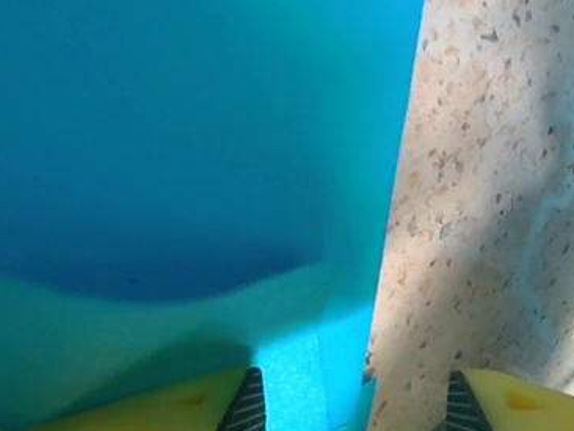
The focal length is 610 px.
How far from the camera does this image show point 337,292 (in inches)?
4.19

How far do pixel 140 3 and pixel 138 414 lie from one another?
4.8cm

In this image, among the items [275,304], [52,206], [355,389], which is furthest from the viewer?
[355,389]

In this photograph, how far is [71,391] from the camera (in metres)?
0.080

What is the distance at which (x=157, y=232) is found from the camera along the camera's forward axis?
79mm

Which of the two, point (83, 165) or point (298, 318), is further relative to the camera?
point (298, 318)

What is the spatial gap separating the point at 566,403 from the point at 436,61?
56 mm

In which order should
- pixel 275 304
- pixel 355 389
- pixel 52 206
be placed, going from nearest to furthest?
1. pixel 52 206
2. pixel 275 304
3. pixel 355 389

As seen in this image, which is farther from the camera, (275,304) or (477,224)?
(477,224)

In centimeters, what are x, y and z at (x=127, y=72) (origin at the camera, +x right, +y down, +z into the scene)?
(-1.7, -1.6, 6.8)

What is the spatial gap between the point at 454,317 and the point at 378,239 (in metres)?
0.041

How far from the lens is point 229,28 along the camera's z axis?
7.4cm

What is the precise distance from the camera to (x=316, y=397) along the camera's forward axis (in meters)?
0.113

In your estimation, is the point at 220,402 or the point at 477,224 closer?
the point at 220,402

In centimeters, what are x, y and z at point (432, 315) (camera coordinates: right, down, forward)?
(3.1, 2.2, 13.1)

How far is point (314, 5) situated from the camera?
0.080 m

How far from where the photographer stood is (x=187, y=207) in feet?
0.264

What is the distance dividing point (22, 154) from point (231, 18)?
28 millimetres

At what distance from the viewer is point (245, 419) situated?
88 millimetres

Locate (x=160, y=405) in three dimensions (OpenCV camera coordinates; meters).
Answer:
(-0.016, 0.024, 0.080)

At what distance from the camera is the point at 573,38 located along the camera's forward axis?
12.5 cm

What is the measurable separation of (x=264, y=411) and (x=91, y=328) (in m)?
0.034
